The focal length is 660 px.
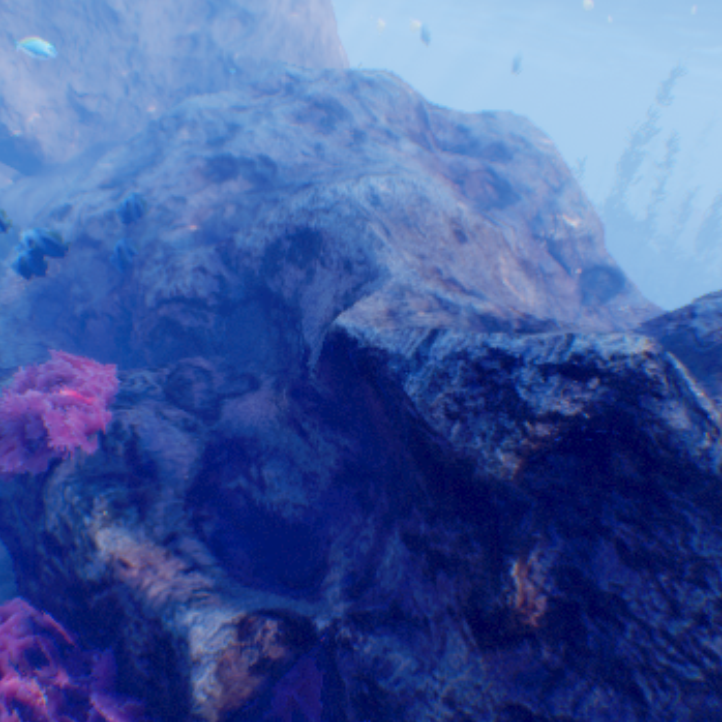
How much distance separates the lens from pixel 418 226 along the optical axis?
23.7 ft

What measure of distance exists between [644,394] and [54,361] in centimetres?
508

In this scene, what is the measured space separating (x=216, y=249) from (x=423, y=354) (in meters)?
4.00

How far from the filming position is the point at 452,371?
15.3 ft

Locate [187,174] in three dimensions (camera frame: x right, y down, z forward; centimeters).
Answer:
(-268, -283, 1005)

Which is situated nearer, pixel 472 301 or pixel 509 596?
pixel 509 596

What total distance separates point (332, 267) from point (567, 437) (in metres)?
3.31

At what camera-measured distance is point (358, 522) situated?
5.56 metres

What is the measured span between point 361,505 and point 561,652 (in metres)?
2.04

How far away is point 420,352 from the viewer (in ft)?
16.0

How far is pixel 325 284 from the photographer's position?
265 inches

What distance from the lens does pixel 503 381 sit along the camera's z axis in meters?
4.42

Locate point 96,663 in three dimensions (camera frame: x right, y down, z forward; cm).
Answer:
(-210, 240, 507)

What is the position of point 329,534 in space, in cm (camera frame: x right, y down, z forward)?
(-28, 150, 566)

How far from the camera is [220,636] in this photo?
15.1ft

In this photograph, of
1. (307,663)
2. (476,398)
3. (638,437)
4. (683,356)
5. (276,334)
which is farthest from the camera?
(276,334)

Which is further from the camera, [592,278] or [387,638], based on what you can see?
[592,278]

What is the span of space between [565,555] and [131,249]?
7035 mm

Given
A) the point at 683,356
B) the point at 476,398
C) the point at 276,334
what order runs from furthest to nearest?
1. the point at 276,334
2. the point at 683,356
3. the point at 476,398

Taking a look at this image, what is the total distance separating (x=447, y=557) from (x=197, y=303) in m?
4.56

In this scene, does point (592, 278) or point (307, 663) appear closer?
point (307, 663)

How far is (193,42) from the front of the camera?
14139mm

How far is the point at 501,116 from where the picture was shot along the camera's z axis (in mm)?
12348
